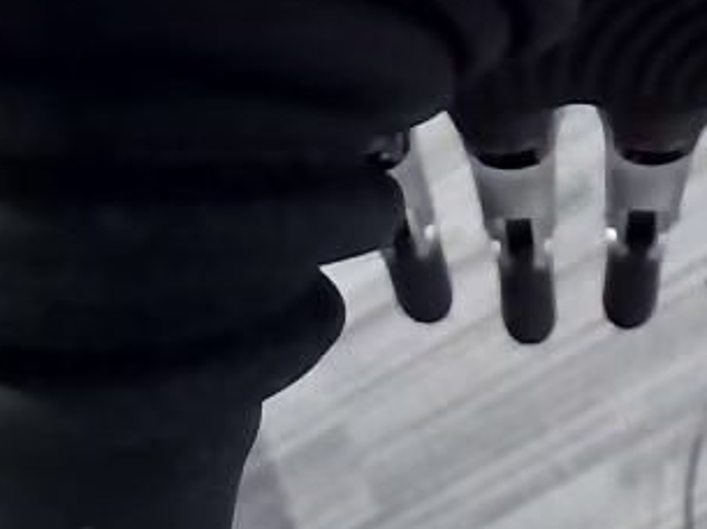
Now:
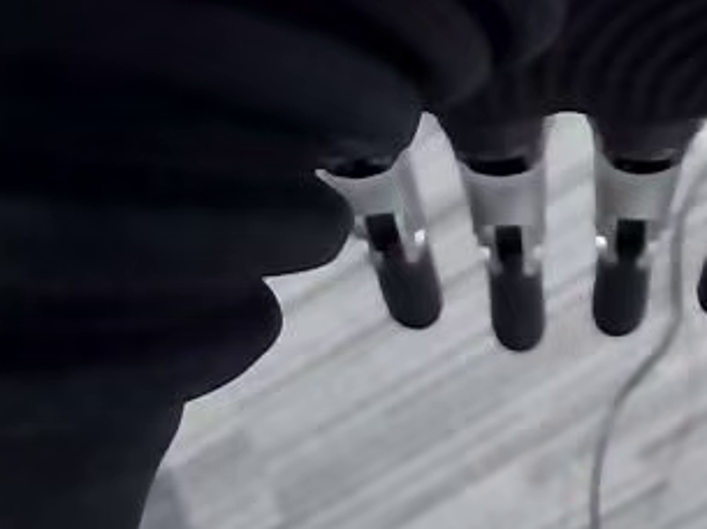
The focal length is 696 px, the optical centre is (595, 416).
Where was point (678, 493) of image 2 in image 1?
out of view
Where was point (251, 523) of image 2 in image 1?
[349, 513]
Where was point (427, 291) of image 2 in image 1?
on the gripper
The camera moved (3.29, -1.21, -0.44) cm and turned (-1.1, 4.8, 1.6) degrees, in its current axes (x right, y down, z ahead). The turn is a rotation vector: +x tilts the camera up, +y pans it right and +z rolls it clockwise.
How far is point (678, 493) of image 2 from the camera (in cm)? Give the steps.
Same point in image 1: out of view, so can't triangulate
Estimated depth ≈ 57.9 cm
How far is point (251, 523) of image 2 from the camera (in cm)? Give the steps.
Same point in image 1: (349, 513)
Lens distortion: small
Without the rotation = (349, 513) rotated by (1.1, -4.8, -1.6) degrees = (285, 510)
Shift in x = 285 − 251 = 34 px
Pixels from centre = 285 − 595 = -310 px
Depth = (focal length × move right − pixels from centre × move ahead) ÷ shift = (696 × 3.29 − (-310) × (-0.44)) ÷ 34 = (2289.84 − 136.4) ÷ 34 = 2153.44 ÷ 34 = 63.3 cm
